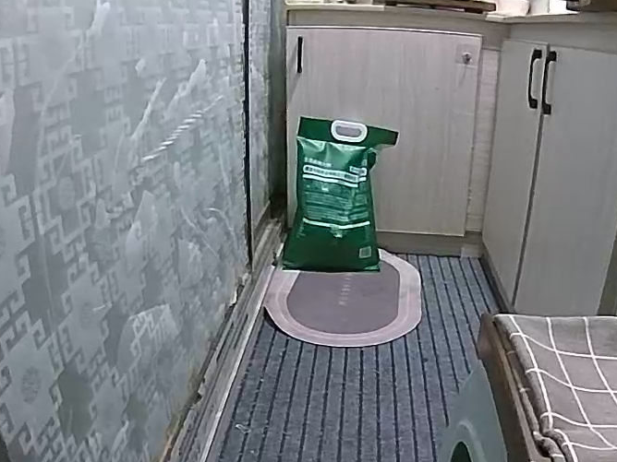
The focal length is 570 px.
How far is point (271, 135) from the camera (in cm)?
164.1
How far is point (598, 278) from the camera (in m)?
0.795
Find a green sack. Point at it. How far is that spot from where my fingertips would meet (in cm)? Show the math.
Where the fingertips would meet: pixel (326, 461), depth ≈ 13.1 cm
Green sack: pixel (335, 150), depth ≈ 151.7 cm
Ahead = object depth - fingertip depth = 151.7 - 13.1 = 138.6 cm
Right of the fingertips ≈ 2.4 cm
Down from the fingertips ≈ -48.2 cm
Distance = sqrt(ahead^2 + right^2 + down^2) = sqrt(138.6^2 + 2.4^2 + (-48.2)^2) = 146.8 cm
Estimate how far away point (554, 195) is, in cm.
100.2
